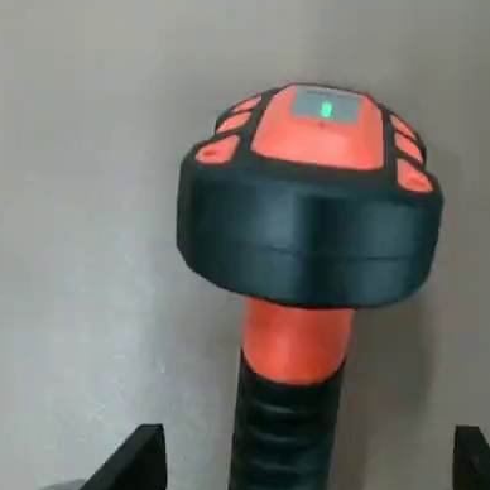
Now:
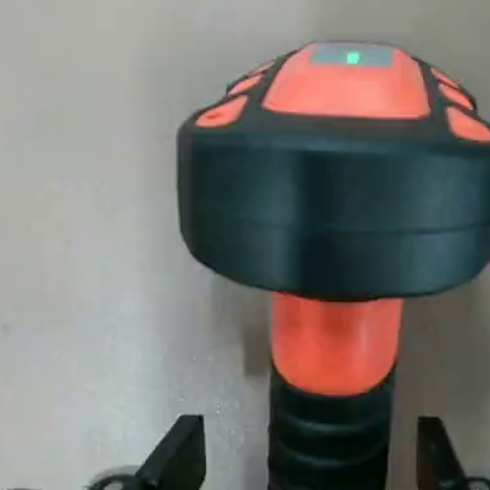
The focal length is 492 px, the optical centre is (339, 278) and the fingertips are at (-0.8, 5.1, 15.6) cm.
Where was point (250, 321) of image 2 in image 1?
[221, 320]
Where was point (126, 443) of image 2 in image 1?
[96, 426]
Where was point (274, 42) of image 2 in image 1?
[268, 73]
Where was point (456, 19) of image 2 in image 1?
[425, 62]
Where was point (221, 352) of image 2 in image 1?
[193, 347]
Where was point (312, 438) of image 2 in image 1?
[274, 420]
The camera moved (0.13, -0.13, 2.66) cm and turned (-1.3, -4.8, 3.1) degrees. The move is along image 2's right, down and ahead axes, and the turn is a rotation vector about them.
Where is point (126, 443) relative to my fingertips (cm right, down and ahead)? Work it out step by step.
Same point in image 1: (96, 426)
Lens distortion: small
Without the rotation = (96, 426) rotated by (1.3, 4.8, -3.1) degrees = (154, 420)
Shift in x = 154 − 126 = 28 px
Pixels from centre = 154 − 339 = -185 px
Depth = (focal length × move right − pixels from centre × move ahead) ÷ shift = (492 × 0.13 − (-185) × 2.66) ÷ 28 = (63.96 − (-492.1)) ÷ 28 = 556.06 ÷ 28 = 19.9 cm
Right of the camera ≈ -8.7 cm
Down from the camera ≈ 6.8 cm
From the fingertips = (right, down, depth) − fingertips = (-8.7, 6.8, 19.9) − (-0.8, 5.1, 15.6) = (-7.9, 1.7, 4.3) cm
Between the fingers? no
